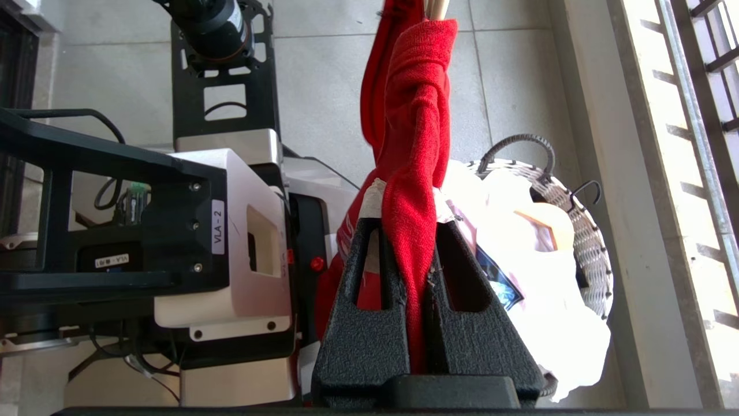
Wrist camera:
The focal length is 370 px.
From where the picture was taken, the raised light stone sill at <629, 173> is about 0.827m away.
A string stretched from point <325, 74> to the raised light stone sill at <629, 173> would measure 0.804m.
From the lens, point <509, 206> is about 0.660m away.
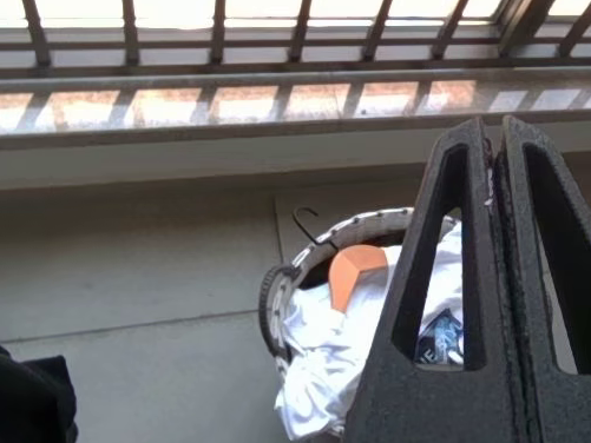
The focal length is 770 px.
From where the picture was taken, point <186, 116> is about 1.268m away.
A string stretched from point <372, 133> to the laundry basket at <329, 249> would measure 0.274m.
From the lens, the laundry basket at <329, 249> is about 1.175m away.
